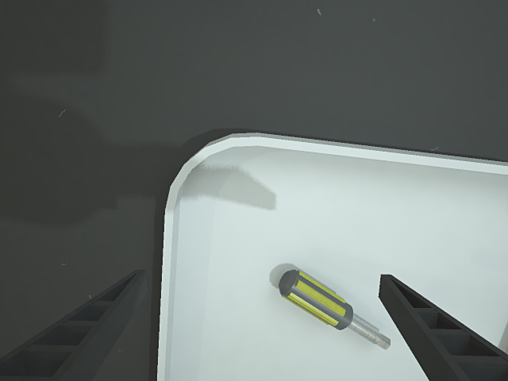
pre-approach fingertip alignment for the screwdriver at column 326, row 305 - Right 42mm and down 55mm
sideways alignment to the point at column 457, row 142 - Right 125mm
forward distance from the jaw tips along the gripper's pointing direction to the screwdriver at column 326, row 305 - 69mm
